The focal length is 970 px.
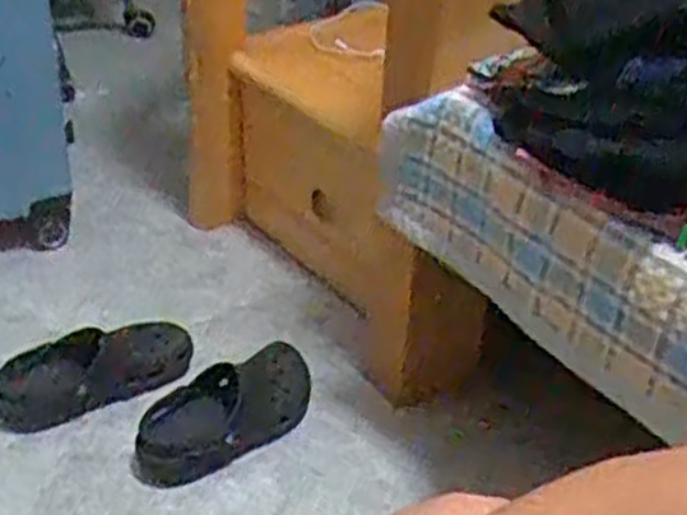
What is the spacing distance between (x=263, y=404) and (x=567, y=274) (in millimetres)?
492

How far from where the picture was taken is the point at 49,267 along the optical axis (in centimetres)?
159.1

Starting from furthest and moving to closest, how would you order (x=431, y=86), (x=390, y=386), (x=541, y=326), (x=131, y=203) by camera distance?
(x=131, y=203), (x=390, y=386), (x=431, y=86), (x=541, y=326)

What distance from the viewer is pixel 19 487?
1.174m

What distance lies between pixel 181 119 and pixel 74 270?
1.201ft

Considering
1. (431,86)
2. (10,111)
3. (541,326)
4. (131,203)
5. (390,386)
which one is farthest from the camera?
(131,203)

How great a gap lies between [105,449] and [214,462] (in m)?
0.157

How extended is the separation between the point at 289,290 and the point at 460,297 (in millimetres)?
449

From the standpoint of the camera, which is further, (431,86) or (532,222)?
(431,86)

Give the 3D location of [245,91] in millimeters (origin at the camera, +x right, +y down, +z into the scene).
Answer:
(-162, -274, 1596)

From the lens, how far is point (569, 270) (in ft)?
2.982

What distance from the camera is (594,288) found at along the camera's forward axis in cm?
88.9

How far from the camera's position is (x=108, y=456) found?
1237 mm

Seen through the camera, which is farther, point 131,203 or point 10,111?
point 131,203

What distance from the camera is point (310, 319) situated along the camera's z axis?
4.960ft

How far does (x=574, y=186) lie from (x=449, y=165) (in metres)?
0.158

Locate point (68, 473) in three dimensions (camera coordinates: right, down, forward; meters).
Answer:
(-0.343, 0.269, 1.200)

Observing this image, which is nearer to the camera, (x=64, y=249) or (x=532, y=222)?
(x=532, y=222)

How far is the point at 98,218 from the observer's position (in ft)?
5.537

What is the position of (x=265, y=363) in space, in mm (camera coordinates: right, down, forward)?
(-103, 141, 1284)

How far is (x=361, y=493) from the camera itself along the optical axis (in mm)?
1202

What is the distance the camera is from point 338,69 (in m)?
1.587

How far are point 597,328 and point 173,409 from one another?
1.840ft
